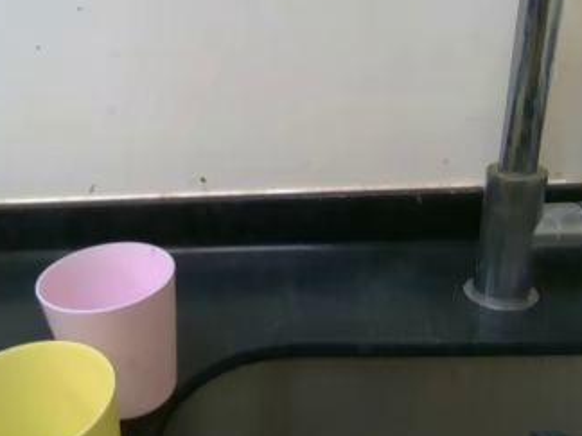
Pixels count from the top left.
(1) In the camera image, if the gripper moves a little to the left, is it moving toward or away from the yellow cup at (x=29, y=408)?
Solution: toward
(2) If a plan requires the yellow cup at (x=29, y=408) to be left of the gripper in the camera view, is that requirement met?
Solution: yes
